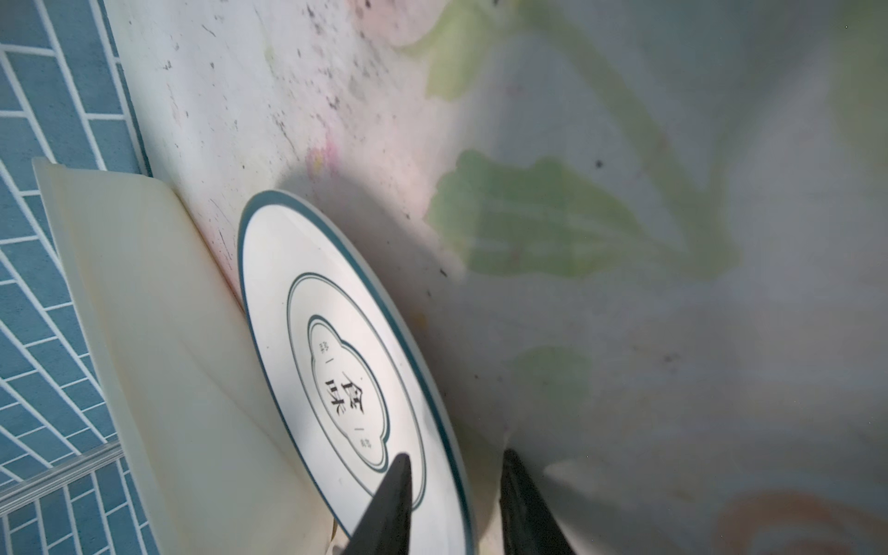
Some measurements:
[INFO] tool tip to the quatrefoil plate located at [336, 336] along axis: 53 mm
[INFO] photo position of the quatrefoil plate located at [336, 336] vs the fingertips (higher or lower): higher
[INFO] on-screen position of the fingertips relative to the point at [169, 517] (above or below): above
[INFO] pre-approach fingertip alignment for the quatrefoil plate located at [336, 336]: 49 mm to the left, 8 mm up
